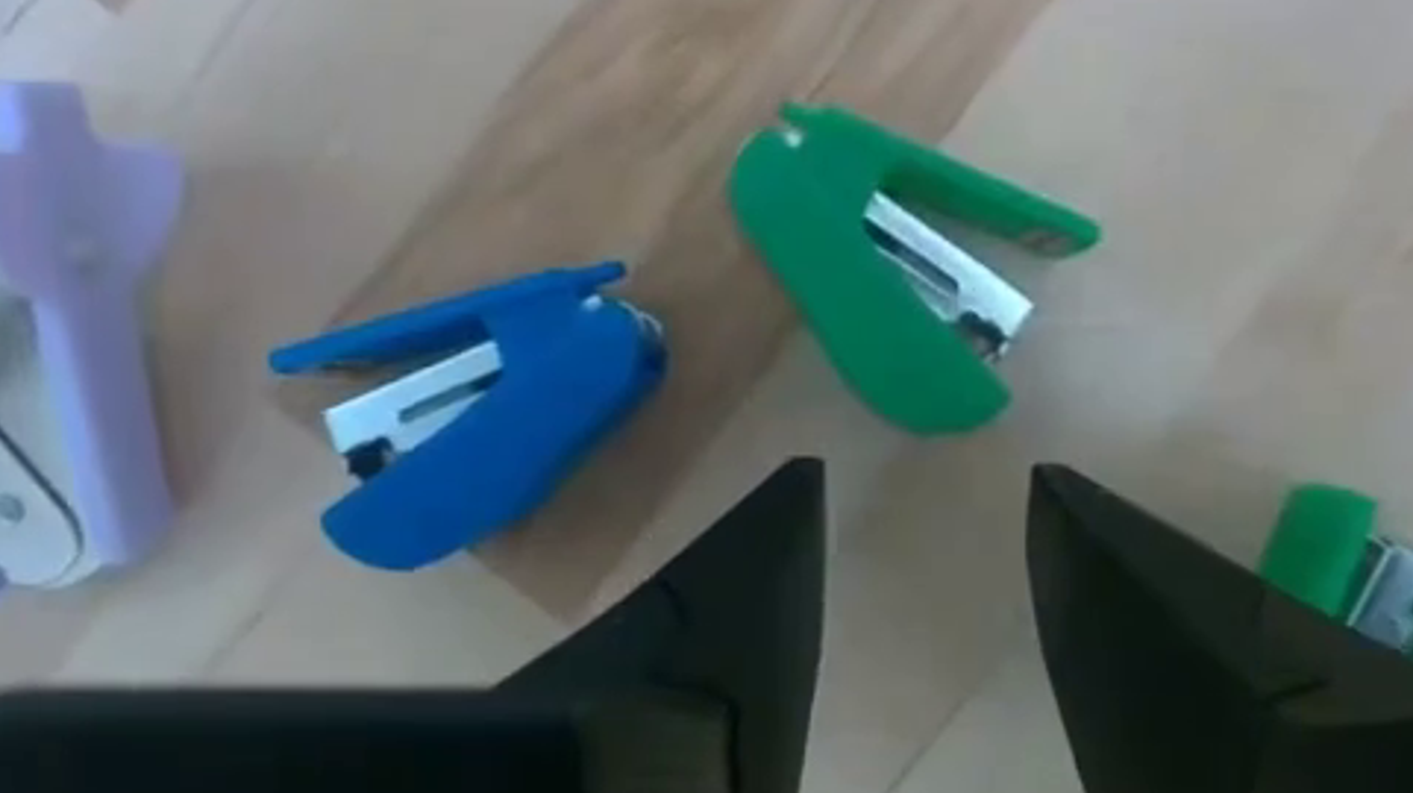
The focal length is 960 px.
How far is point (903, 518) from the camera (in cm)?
11.6
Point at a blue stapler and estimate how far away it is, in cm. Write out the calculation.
Position in the image: (462, 439)
Endpoints: (451, 302), (521, 517)
Size in pixels = √((521 − 451)² + (517 − 302)²) = 226 px
Physical size ≈ 2.4 cm
Distance = focal length × physical size ÷ size in pixels = 960 × 2.4 ÷ 226 = 10.2 cm
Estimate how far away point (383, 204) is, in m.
0.116
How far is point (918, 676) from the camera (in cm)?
11.5
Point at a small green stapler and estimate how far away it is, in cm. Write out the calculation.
Position in the image: (912, 312)
Endpoints: (731, 203), (1015, 331)
Size in pixels = √((1015 − 731)² + (331 − 203)²) = 312 px
Physical size ≈ 3.4 cm
Distance = focal length × physical size ÷ size in pixels = 960 × 3.4 ÷ 312 = 10.5 cm
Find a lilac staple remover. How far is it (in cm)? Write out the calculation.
Position in the image: (30, 465)
Endpoints: (39, 86), (39, 585)
Size in pixels = 585 − 86 = 499 px
Physical size ≈ 5.5 cm
Distance = focal length × physical size ÷ size in pixels = 960 × 5.5 ÷ 499 = 10.6 cm
